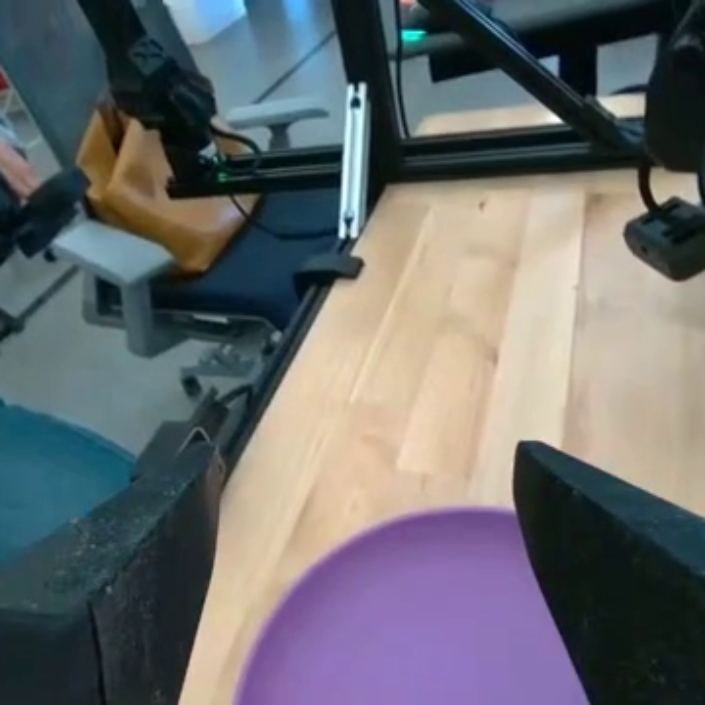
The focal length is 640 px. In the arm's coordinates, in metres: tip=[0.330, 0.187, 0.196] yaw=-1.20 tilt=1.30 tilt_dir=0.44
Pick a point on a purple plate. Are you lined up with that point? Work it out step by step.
Purple plate: at (412, 623)
Where the gripper would land if lowered straight down: below the image
Error right in the image ≈ -0.011 m
Error up in the image ≈ 0.088 m
Image right, in the arm's axes = (cos(yaw), sin(yaw)) = (cos(-1.20), sin(-1.20)) = (0.362, -0.932)
Image up, in the arm's axes = (-sin(yaw), cos(yaw)) = (0.932, 0.362)
Move = error right × image right + error up × image up = -0.011 × (0.362, -0.932) + 0.088 × (0.932, 0.362) = (0.078, 0.042) m
Target = tip + move = (0.330, 0.187) + (0.078, 0.042) = (0.408, 0.229) m
Length of the move = √(0.078² + 0.042²) = 0.089 m
Lined up (within 0.02 m)? 0.089 ≥ 0.02, so no
